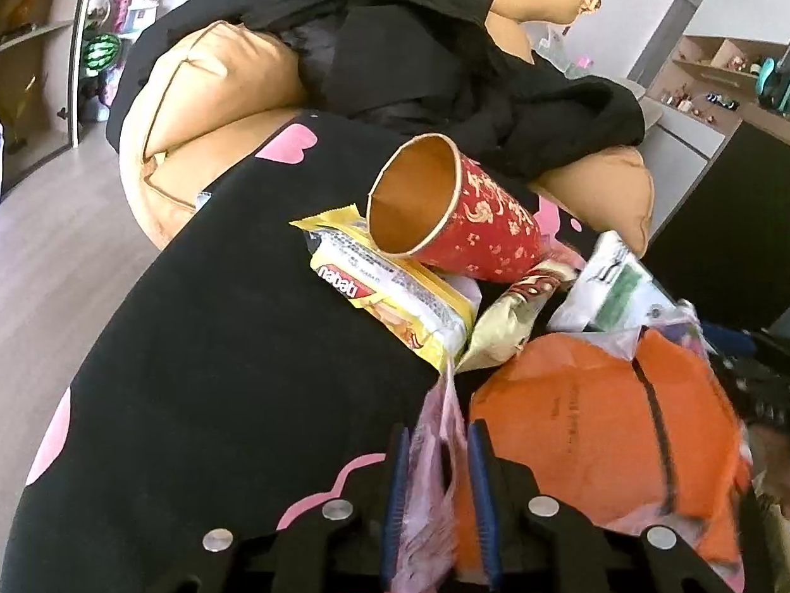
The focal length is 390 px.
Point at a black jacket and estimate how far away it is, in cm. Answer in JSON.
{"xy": [439, 52], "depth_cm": 39.6}
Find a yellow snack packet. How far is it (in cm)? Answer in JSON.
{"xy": [389, 293], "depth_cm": 18.8}
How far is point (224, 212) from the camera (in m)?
0.20
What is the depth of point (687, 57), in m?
2.11
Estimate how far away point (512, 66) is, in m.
0.52
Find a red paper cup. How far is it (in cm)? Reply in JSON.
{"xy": [458, 218], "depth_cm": 16.6}
